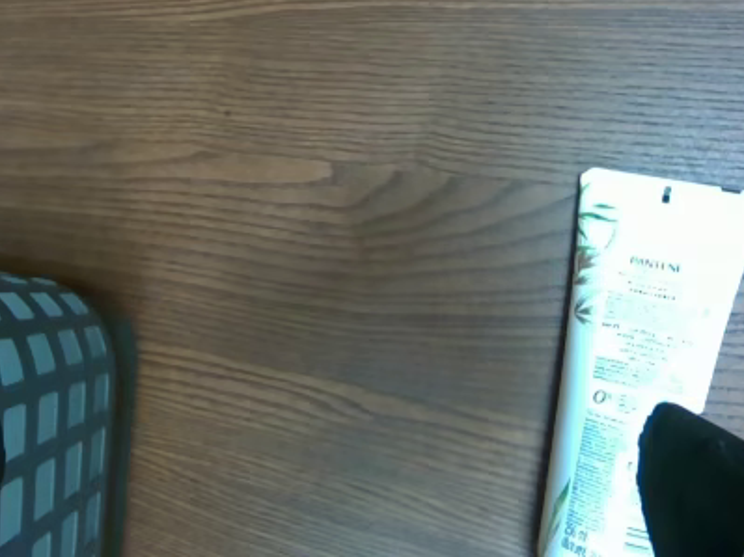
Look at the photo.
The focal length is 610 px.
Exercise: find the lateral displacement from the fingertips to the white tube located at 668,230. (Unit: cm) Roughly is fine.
right by 17 cm

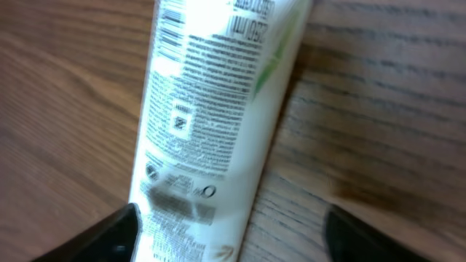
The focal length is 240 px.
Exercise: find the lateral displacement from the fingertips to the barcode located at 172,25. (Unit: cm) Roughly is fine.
left by 2 cm

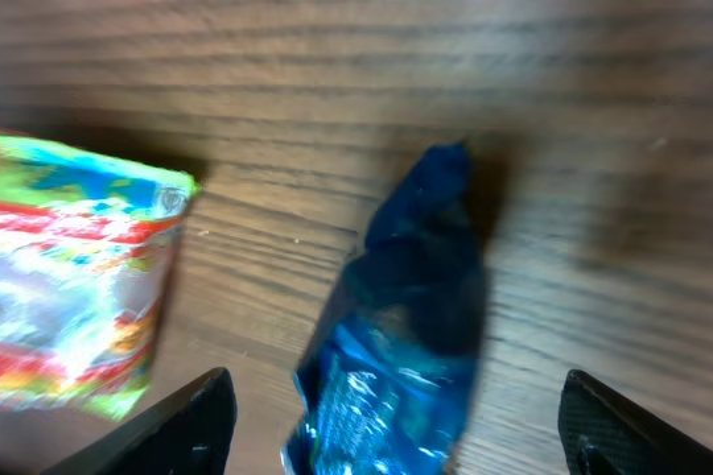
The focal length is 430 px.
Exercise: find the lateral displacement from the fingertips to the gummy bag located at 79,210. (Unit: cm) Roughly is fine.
left by 10 cm

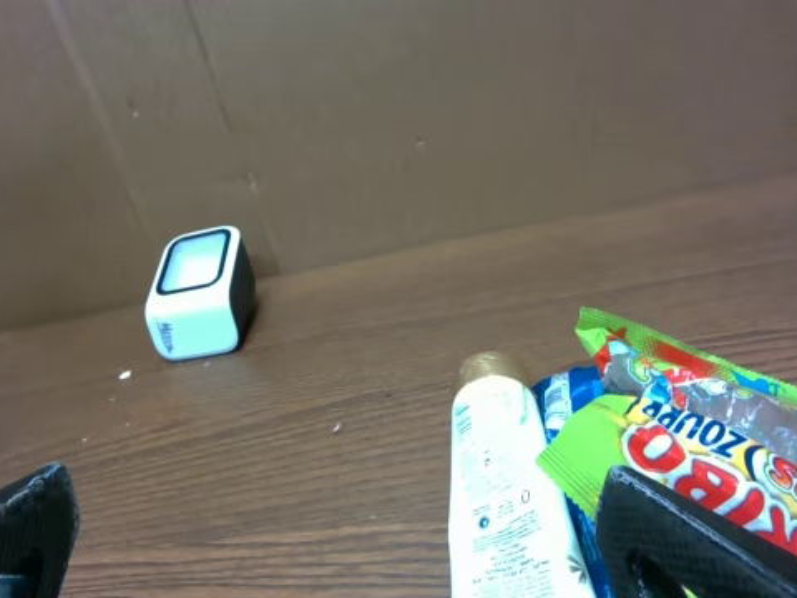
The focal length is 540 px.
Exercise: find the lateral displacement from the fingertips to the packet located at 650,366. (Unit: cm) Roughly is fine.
right by 16 cm

